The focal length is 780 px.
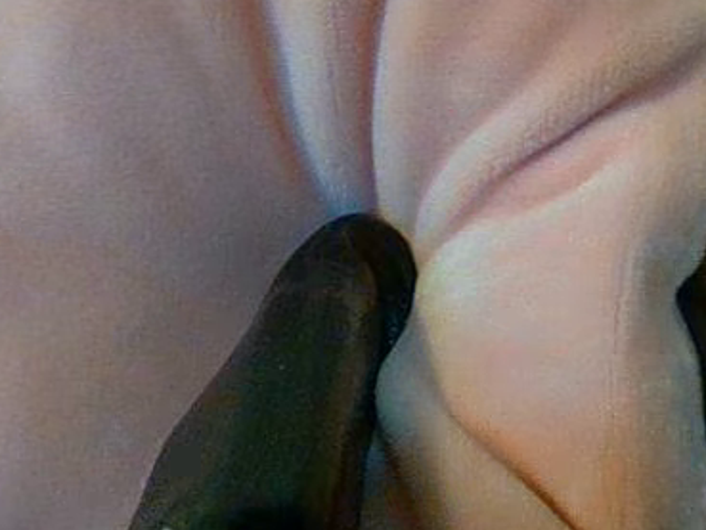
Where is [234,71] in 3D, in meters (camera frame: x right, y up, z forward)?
(-0.014, 0.022, 0.090)

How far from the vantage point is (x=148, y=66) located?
0.287 ft

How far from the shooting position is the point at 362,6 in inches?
3.18

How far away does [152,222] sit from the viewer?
0.09 m

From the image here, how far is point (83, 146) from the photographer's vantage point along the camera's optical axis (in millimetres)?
88

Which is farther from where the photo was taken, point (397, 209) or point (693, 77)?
point (397, 209)

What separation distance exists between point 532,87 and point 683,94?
0.01 metres

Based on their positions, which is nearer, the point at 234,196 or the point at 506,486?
the point at 506,486

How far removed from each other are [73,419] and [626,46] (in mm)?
71

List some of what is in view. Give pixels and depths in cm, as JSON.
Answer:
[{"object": "pillow", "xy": [542, 314], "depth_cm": 7.2}]

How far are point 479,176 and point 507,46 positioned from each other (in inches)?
0.54

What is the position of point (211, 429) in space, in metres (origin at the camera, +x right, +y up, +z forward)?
(-0.012, -0.014, 0.069)

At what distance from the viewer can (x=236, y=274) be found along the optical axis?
0.322ft

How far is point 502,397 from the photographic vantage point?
0.07 metres

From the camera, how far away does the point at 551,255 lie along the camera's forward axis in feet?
0.24

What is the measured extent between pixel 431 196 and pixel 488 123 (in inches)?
0.48

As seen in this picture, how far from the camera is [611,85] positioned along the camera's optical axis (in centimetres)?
7.0
